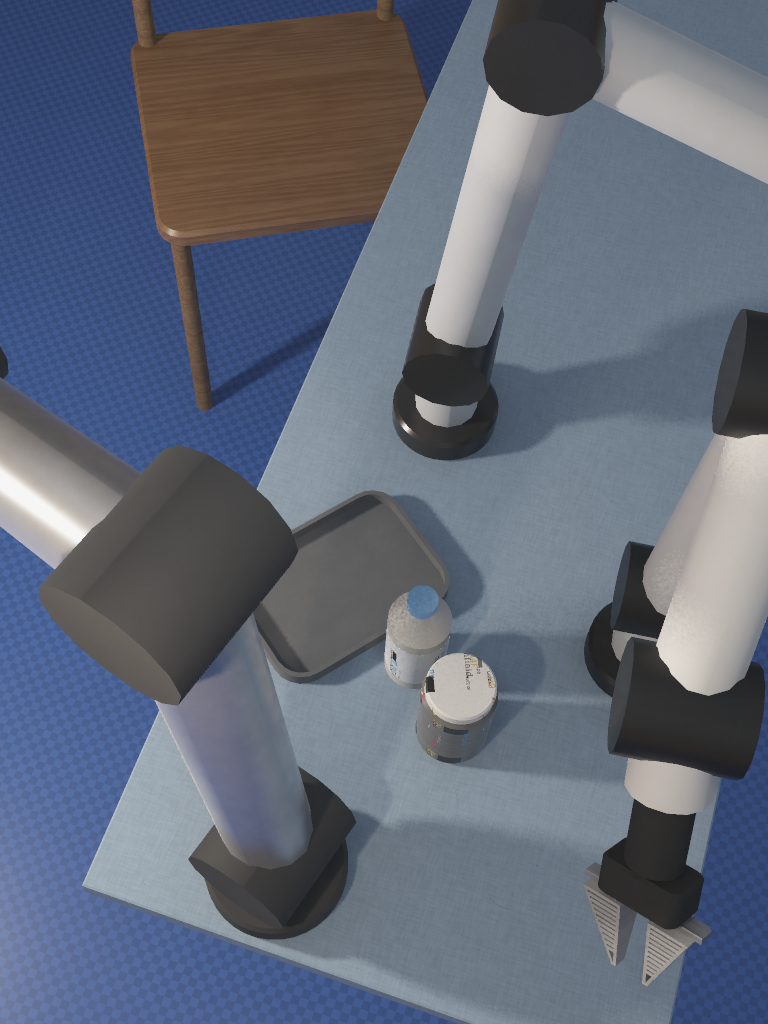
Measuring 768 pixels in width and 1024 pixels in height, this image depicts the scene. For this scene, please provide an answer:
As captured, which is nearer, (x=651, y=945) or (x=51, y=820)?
(x=651, y=945)

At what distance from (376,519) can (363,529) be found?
0.019 m

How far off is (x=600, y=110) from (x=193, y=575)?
127.0 cm

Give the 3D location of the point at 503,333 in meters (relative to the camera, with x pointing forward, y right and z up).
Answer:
(1.602, 0.146, 0.217)

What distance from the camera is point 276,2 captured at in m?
2.782

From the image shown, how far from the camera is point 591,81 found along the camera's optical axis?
1008 millimetres

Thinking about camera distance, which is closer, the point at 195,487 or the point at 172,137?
the point at 195,487

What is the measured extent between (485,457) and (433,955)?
558mm

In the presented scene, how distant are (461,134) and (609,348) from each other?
0.387 metres

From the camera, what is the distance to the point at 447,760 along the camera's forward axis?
1.323 meters

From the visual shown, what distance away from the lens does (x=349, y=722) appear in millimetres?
1354

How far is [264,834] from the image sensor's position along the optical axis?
3.492 feet

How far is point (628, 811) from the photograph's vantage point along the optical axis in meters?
1.318

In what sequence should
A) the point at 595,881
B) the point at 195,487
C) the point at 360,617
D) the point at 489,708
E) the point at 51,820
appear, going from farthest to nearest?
the point at 51,820, the point at 360,617, the point at 489,708, the point at 595,881, the point at 195,487

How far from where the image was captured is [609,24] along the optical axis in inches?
39.48

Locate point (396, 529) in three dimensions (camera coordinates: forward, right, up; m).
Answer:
(1.462, 0.014, -0.019)

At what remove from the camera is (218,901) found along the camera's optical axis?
4.029 ft

